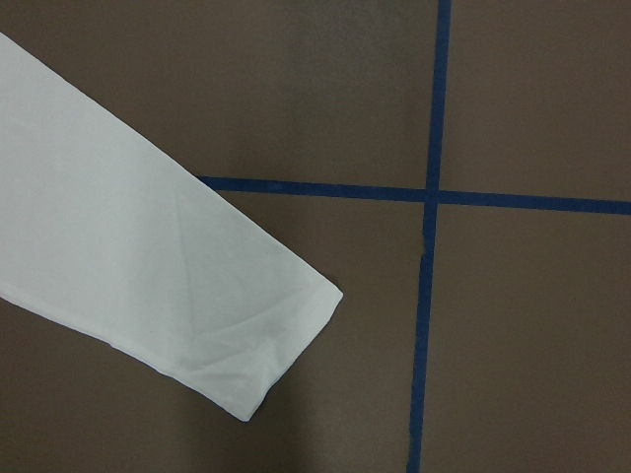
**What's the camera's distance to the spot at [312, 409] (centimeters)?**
35 centimeters

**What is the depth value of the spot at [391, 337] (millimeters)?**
353 millimeters

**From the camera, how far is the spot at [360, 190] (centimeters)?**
35 centimeters

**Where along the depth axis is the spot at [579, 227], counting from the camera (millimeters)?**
350 millimeters

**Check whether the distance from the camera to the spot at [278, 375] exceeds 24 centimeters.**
yep

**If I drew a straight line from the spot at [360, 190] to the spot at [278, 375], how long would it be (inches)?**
6 inches

